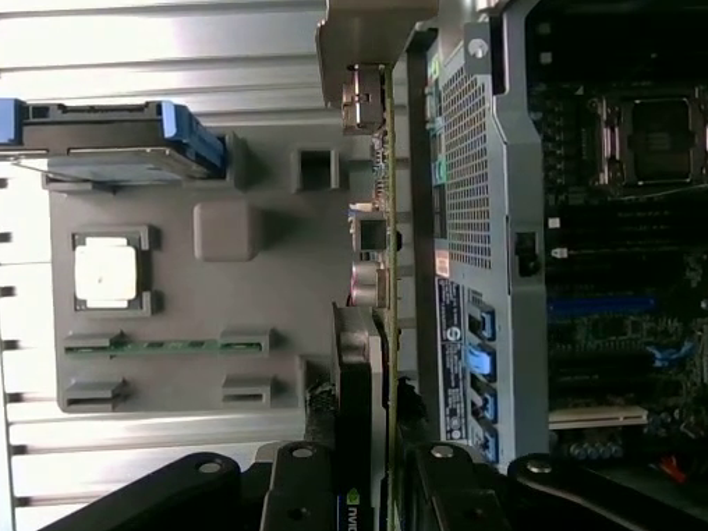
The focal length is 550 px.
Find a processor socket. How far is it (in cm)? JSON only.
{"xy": [659, 134], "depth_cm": 39.0}
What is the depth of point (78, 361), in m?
0.396
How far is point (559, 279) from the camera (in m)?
0.394
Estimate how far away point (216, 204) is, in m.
0.261
